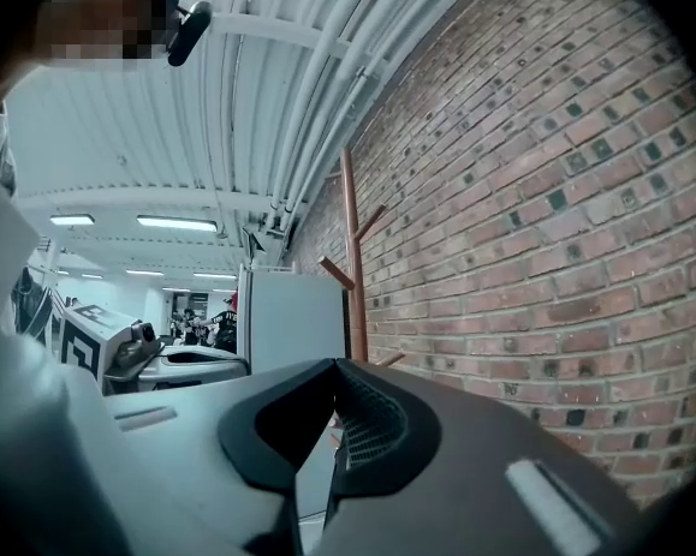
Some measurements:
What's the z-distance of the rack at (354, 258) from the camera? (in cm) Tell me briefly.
Close to 37.0 centimetres.
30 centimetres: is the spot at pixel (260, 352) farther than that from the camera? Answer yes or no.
Yes.
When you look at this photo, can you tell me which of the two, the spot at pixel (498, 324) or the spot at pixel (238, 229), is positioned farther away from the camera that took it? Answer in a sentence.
The spot at pixel (238, 229) sits farther back.
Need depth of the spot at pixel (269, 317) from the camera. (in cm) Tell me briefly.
About 78.3 centimetres.
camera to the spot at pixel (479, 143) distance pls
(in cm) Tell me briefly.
38.6 centimetres.
